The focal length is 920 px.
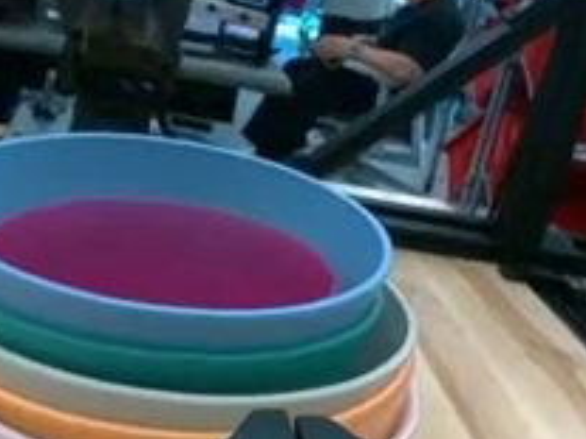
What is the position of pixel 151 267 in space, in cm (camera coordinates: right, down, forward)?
(-5.4, 1.8, 34.1)

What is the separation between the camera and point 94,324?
24.0 cm

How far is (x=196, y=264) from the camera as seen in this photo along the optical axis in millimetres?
345

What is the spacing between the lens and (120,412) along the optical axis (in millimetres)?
241

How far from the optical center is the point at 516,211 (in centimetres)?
81.2

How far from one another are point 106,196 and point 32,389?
0.127 metres

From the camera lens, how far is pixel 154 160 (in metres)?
0.363

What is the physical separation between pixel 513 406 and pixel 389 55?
3234mm

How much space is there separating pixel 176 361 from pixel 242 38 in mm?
386

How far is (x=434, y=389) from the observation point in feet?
1.787

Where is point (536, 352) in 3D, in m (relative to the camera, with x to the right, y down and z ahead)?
(0.165, 0.092, 0.636)

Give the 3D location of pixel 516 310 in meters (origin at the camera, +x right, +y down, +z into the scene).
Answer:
(0.168, 0.070, 0.710)

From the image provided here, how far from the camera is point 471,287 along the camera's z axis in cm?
74.0

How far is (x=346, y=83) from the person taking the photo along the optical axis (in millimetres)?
3661

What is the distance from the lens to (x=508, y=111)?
3.011 meters
